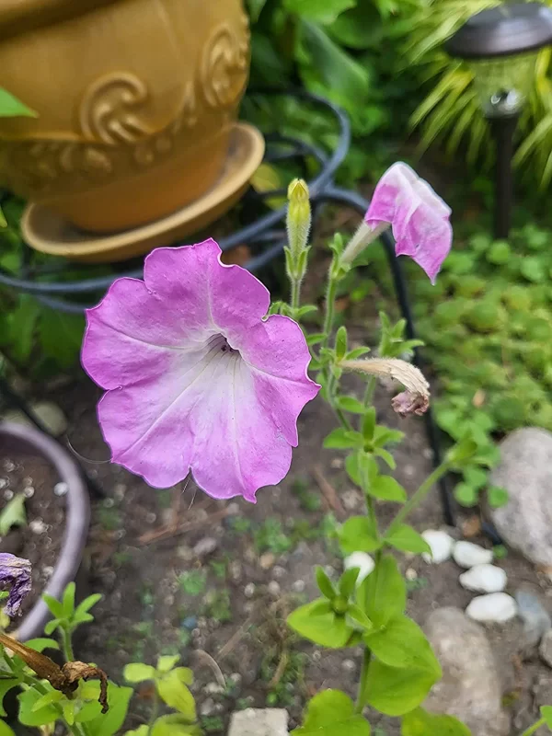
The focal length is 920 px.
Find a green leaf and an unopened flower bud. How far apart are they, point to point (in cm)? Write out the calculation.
Green leaf: pixel (403, 646), depth ≈ 34.0 cm
Unopened flower bud: pixel (298, 216), depth ≈ 30.0 cm
Difference in the image plane ≈ 15.8 cm
Depth difference = 34.0 − 30.0 = 4.0 cm
Distance = √(difference in the image plane² + depth difference²) = √(15.8² + 4.0²) = 16.3 cm
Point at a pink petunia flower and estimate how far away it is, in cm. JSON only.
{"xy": [198, 373], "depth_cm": 30.7}
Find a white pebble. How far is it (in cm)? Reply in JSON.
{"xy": [492, 608], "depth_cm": 47.5}
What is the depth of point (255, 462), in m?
0.284
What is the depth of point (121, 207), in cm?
42.5
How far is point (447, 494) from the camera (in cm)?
52.1
